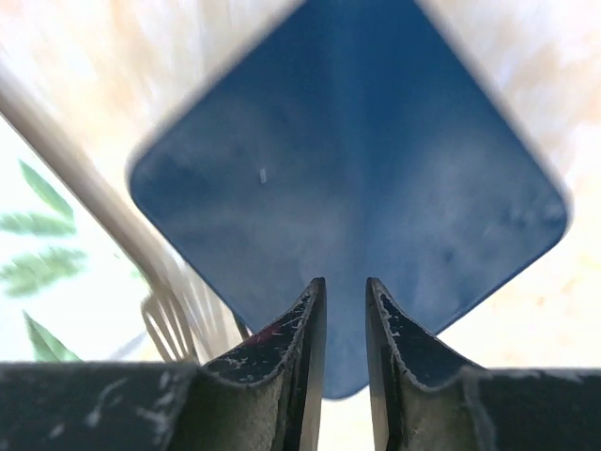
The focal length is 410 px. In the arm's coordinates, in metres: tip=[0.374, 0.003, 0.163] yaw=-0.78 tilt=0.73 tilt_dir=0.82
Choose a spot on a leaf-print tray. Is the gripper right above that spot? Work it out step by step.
Leaf-print tray: pixel (53, 290)
Going straight down, the gripper lands at: (353, 246)
Offset right in the picture ≈ -0.222 m
Offset up in the picture ≈ -0.047 m
Picture right, in the arm's axes = (cos(yaw), sin(yaw)) = (cos(-0.78), sin(-0.78)) = (0.711, -0.703)
Picture up, in the arm's axes = (-sin(yaw), cos(yaw)) = (0.703, 0.711)
Move = offset right × picture right + offset up × picture up = -0.222 × (0.711, -0.703) + (-0.047) × (0.703, 0.711) = (-0.191, 0.123) m
Target = tip + move = (0.374, 0.003) + (-0.191, 0.123) = (0.183, 0.126) m
Length of the move = √((-0.191)² + 0.123²) = 0.227 m
Lined up (within 0.02 m)? 0.227 ≥ 0.02, so no
